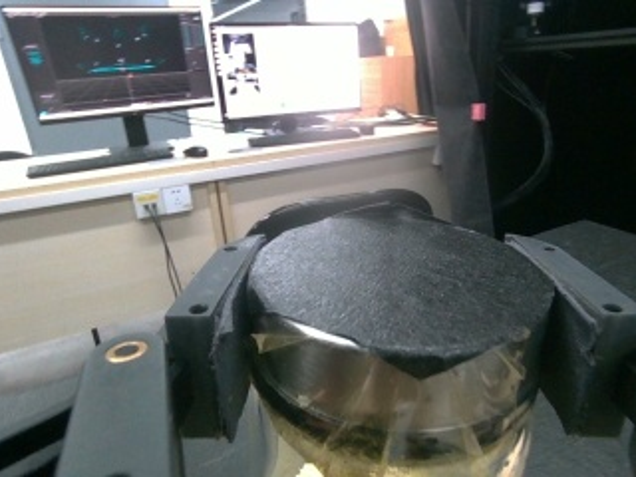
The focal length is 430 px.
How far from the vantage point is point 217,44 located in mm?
1565

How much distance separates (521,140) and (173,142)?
1298 mm

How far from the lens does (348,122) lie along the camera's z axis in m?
1.870

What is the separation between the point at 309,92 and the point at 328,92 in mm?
87

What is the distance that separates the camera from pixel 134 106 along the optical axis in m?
1.579

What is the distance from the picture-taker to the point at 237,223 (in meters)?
1.518

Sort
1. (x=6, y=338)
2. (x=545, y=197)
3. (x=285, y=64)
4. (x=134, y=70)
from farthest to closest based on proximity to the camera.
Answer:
(x=285, y=64) → (x=134, y=70) → (x=545, y=197) → (x=6, y=338)

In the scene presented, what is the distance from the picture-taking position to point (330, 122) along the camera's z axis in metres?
1.863

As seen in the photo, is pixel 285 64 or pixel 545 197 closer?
pixel 545 197

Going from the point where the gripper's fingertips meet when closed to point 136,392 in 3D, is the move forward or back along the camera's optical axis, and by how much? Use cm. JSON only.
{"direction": "back", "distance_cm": 5.3}

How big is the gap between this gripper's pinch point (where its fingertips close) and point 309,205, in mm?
724

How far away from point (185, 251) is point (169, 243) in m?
0.057

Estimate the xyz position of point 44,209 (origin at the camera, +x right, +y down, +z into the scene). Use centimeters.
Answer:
(-76.4, -8.1, 124.9)

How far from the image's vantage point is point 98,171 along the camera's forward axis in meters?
1.351

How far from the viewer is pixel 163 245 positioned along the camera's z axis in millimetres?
1412

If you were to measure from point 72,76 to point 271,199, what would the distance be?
0.765 m

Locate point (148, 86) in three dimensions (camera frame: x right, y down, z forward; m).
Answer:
(-0.606, -0.545, 1.575)

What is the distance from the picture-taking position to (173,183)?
4.473 feet

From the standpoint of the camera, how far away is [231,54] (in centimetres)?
159.2

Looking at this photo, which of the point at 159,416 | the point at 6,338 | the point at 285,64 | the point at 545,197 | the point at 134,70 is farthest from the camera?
the point at 285,64

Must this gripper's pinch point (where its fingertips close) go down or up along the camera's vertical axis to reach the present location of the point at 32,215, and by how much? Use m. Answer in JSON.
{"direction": "up", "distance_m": 0.071}

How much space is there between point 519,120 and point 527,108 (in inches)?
1.70

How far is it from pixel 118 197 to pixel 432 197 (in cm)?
120.8

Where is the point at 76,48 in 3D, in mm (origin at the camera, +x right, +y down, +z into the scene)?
(-786, -620, 1446)

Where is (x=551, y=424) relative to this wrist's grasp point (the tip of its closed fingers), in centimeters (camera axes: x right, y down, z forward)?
(8.6, 7.4, 6.9)

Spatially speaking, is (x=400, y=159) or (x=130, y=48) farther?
(x=400, y=159)
